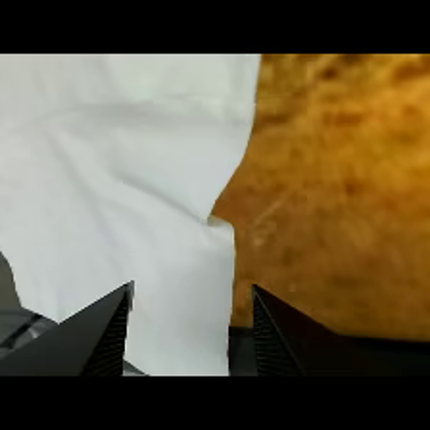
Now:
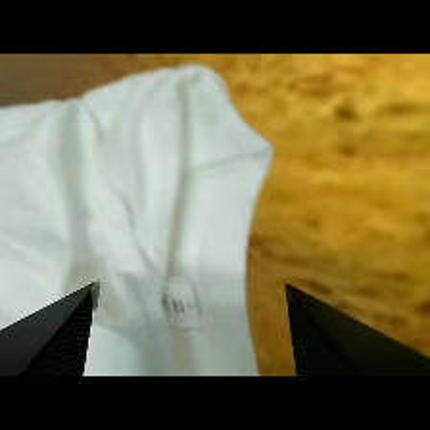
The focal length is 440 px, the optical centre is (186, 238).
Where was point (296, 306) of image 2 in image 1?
on the gripper
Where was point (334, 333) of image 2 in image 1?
on the gripper
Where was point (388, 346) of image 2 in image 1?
on the gripper
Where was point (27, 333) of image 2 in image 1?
on the gripper
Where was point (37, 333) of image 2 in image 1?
on the gripper
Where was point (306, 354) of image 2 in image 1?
on the gripper
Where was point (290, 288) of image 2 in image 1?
on the gripper
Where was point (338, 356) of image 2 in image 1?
on the gripper
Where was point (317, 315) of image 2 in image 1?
on the gripper
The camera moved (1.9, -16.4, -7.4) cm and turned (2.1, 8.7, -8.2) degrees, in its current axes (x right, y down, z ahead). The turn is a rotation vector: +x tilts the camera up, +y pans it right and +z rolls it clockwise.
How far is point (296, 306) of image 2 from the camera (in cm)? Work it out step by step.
Match in image 1: it moves with the camera, so can't triangulate
Estimated depth ≈ 17.9 cm
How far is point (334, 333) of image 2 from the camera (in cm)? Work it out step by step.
Match in image 1: it moves with the camera, so can't triangulate
Estimated depth ≈ 15.2 cm
